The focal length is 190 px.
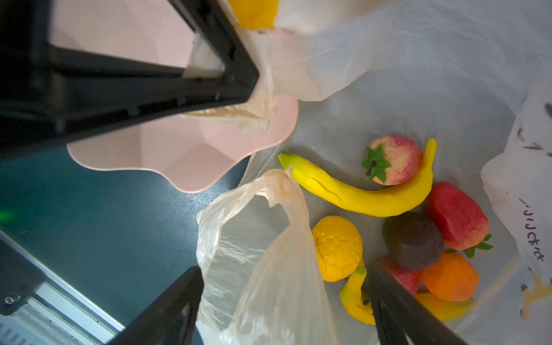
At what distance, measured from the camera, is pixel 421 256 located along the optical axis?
215 millimetres

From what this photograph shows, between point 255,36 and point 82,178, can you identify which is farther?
point 82,178

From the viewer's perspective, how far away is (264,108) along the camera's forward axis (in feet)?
0.311

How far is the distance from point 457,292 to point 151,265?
391 mm

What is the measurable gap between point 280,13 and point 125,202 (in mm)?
280

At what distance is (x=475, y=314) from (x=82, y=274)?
0.574 metres

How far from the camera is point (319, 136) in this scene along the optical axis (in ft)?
0.797

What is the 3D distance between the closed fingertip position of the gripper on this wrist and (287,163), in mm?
147

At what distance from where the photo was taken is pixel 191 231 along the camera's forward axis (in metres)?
0.258

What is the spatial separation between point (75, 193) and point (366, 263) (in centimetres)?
39.5

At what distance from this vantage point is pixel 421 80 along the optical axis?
0.778 ft

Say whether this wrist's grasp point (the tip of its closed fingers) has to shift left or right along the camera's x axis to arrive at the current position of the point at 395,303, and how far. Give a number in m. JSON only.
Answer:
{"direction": "right", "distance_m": 0.040}

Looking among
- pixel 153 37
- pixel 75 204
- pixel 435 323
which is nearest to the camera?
pixel 435 323

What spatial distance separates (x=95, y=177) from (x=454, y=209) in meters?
0.439

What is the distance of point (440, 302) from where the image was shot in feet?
0.833

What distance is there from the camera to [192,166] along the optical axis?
0.194 metres

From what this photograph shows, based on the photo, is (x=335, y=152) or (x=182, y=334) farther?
(x=335, y=152)

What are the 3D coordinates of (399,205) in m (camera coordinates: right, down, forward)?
(0.143, 0.039, 0.227)

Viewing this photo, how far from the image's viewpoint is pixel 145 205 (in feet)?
0.822

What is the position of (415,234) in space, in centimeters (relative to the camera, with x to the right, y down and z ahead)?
(15.6, 6.7, 21.9)

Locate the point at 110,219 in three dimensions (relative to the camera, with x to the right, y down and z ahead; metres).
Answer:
(-0.219, 0.059, 0.253)

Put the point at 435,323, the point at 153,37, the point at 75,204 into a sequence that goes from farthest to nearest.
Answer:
the point at 75,204 → the point at 153,37 → the point at 435,323

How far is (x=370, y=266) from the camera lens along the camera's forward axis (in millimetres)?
270

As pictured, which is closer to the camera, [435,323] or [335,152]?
[435,323]

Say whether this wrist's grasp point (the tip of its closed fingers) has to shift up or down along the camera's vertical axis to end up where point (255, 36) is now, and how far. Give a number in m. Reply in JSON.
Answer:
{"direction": "up", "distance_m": 0.099}

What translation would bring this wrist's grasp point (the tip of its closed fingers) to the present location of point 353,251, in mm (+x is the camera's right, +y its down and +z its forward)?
(78, 32, 118)

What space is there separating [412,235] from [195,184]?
0.788 feet
